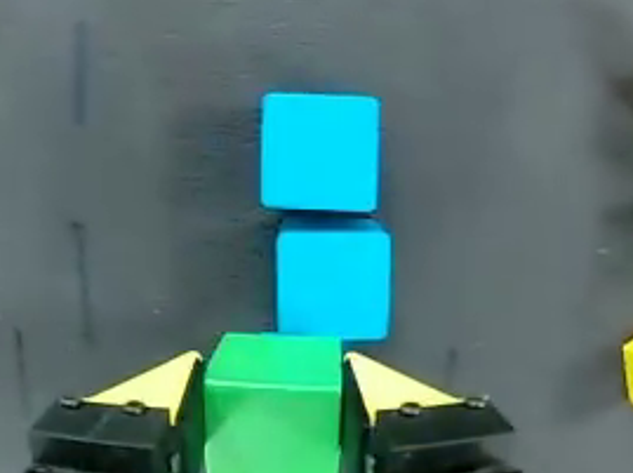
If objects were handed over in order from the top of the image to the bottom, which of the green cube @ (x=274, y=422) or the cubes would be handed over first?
the cubes
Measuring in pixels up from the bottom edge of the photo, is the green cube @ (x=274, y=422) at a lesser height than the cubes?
yes
